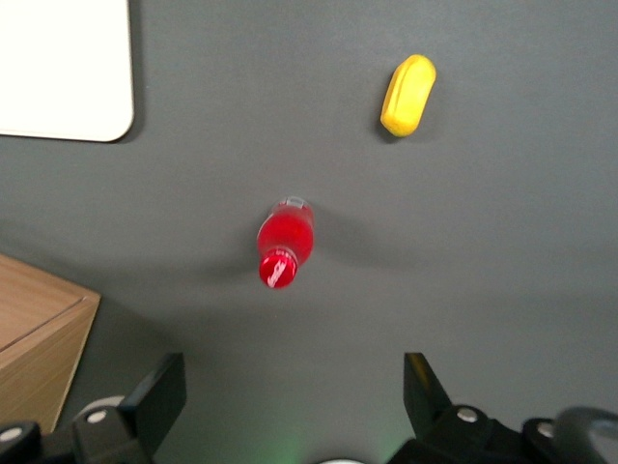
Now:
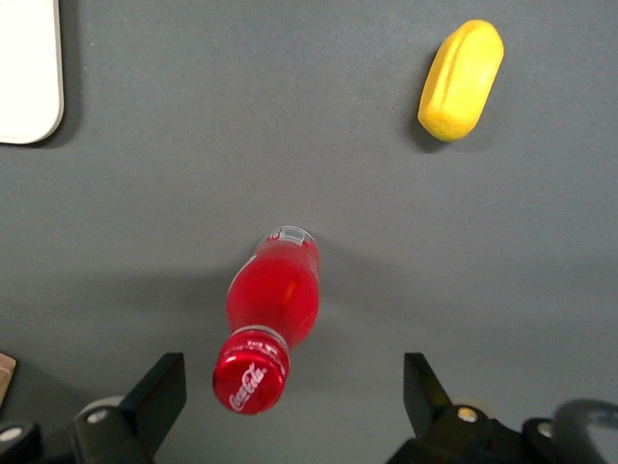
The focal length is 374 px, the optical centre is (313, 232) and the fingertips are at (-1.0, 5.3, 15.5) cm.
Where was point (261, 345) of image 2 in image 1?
[283, 253]
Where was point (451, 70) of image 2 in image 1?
[399, 90]
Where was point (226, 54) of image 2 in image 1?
[246, 76]
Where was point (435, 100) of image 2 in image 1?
[390, 109]
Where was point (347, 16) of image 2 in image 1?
[331, 49]
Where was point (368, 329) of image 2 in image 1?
[350, 268]
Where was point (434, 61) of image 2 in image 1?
[390, 81]
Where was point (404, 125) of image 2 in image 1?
[371, 124]
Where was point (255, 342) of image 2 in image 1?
[280, 251]
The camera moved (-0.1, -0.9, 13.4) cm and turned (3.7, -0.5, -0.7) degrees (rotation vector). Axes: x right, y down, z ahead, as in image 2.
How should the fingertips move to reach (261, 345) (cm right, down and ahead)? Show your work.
Same point in image 1: (283, 253)
Lens distortion: small
Without the rotation = (283, 253) rotated by (-3.7, 0.5, 0.7) degrees = (286, 277)
Disparity in y = 277 − 345 = -68 px
Pixels from centre = 277 − 232 = 45 px
Depth = (focal length × move down − pixels from centre × move ahead) / disparity = (374 × (-0.9) − 45 × 13.4) / (-68) = (-336.6 − 603) / (-68) = -939.6 / (-68) = 13.8 cm
Right of the camera = (x − centre x) × depth / focal length = (261 − 313) × 13.8 / 374 = -1.9 cm
Down from the camera = (y − centre y) × depth / focal length = (345 − 232) × 13.8 / 374 = 4.2 cm
From the fingertips = (right, down, depth) − fingertips = (-1.9, 4.2, 13.8) − (-1.0, 5.3, 15.5) = (-0.9, -1.1, -1.7) cm
Is that point where the fingertips would close? maybe
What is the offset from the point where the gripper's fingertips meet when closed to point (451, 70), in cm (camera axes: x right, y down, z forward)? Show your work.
Same point in image 1: (399, 90)
Lens distortion: small
Without the rotation = (399, 90) rotated by (-3.7, 0.5, 0.7) degrees = (402, 118)
Disparity in x = 402 − 451 = -49 px
Pixels from centre = 402 − 313 = 89 px
Depth = (focal length × move right − pixels from centre × move ahead) / disparity = (374 × (-0.1) − 89 × 13.4) / (-49) = (-37.4 − 1192.6) / (-49) = -1230 / (-49) = 25.1 cm
Right of the camera = (x − centre x) × depth / focal length = (451 − 313) × 25.1 / 374 = 9.3 cm
Down from the camera = (y − centre y) × depth / focal length = (70 − 232) × 25.1 / 374 = -10.9 cm
From the fingertips = (right, down, depth) − fingertips = (9.3, -10.9, 25.1) − (-1.0, 5.3, 15.5) = (10.3, -16.2, 9.6) cm
Is that point where the fingertips would close? no
